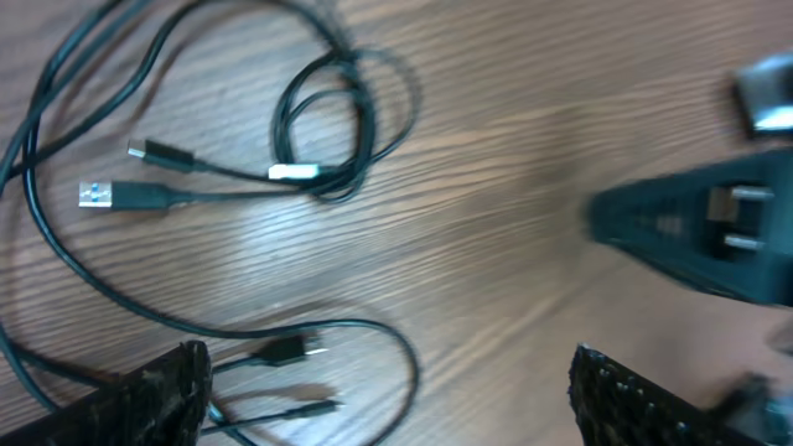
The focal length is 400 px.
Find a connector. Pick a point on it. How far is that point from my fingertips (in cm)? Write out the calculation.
Where the fingertips would meet: pixel (393, 366), depth ≈ 9.5 cm
Connector: pixel (290, 348), depth ≈ 26.9 cm
Forward = object depth - fingertip depth = 26.9 - 9.5 = 17.4 cm
Right of the fingertips ≈ -7.1 cm
Down from the fingertips ≈ 5.0 cm
Total distance = √(forward² + right² + down²) = √(17.4² + (-7.1)² + 5.0²) = 19.4 cm
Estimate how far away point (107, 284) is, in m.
0.23
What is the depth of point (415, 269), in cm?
30.9
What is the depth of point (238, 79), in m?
0.26
